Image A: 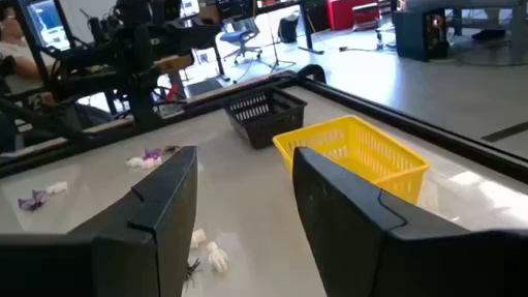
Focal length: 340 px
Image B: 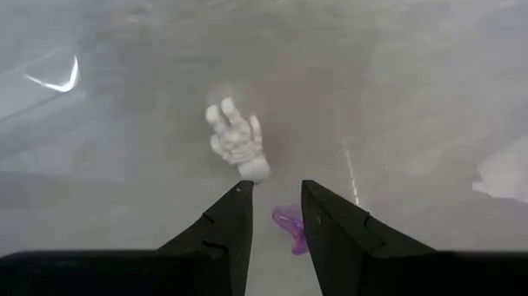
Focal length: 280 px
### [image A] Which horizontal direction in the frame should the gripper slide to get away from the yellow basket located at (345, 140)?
left

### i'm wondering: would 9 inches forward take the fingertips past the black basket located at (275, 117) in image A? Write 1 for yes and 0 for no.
0

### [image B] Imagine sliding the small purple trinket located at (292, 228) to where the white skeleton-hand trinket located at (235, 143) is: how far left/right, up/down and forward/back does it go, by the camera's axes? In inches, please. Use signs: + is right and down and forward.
-1.0, -1.7, -1.6

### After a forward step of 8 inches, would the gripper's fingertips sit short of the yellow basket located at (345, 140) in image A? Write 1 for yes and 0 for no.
1

